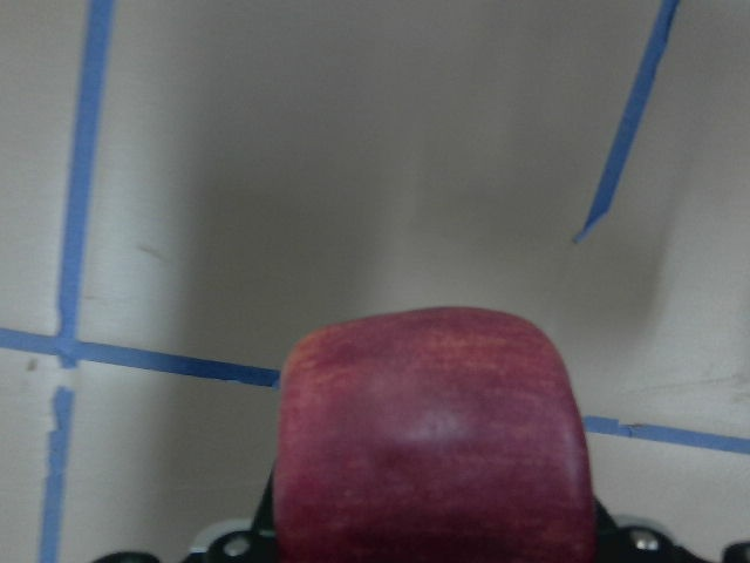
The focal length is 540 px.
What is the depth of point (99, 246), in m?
0.252
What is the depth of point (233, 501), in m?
0.297
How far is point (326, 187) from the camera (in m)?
0.257
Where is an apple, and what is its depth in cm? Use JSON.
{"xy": [434, 445], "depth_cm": 12.4}
